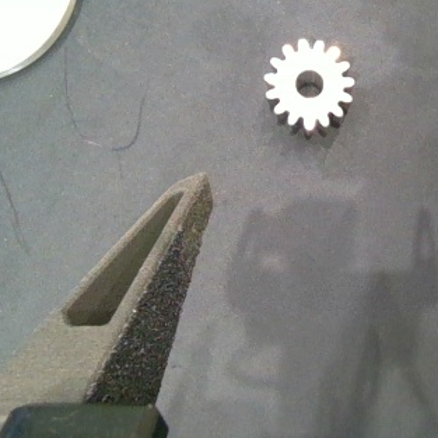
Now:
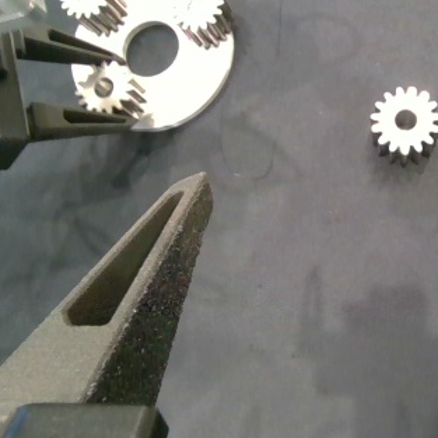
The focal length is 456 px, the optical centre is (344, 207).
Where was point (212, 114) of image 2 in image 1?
[54, 57]
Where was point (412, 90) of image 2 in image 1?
[318, 44]
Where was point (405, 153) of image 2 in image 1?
[309, 128]
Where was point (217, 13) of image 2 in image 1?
out of view
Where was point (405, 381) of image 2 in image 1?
[305, 389]
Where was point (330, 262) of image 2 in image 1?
[217, 255]
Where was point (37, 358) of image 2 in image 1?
on the gripper
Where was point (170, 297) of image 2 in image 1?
on the gripper
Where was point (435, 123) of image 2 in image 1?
[346, 91]
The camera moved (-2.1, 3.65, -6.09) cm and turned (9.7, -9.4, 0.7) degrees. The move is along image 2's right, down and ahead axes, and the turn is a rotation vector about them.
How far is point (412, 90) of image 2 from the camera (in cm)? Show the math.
Same point in image 1: (318, 44)
Lens distortion: small
Corrected for the turn = (318, 44) rotated by (-9.7, 9.4, -0.7) degrees = (391, 126)
Disparity in y = 126 - 90 = 36 px
Pixels from centre = 126 - 207 = -81 px
Depth = (focal length * move down - pixels from centre * move ahead) / disparity = (456 * 3.65 - (-81) * (-6.09)) / 36 = (1664.4 - 493.29) / 36 = 1171.11 / 36 = 32.5 cm
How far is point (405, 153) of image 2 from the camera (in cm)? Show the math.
Same point in image 1: (309, 128)
Lens distortion: small
Corrected for the turn = (309, 128) rotated by (-9.7, 9.4, -0.7) degrees = (384, 206)
Disparity in y = 206 - 153 = 53 px
Pixels from centre = 206 - 207 = -1 px
Depth = (focal length * move down - pixels from centre * move ahead) / disparity = (456 * 3.65 - (-1) * (-6.09)) / 53 = (1664.4 - 6.09) / 53 = 1658.31 / 53 = 31.3 cm
